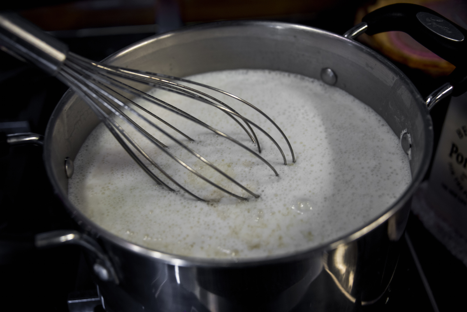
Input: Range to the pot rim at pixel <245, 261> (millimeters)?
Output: around 340 millimeters
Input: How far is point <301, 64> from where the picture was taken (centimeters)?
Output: around 54.4 centimeters
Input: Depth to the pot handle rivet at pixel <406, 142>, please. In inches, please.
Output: around 18.4 inches
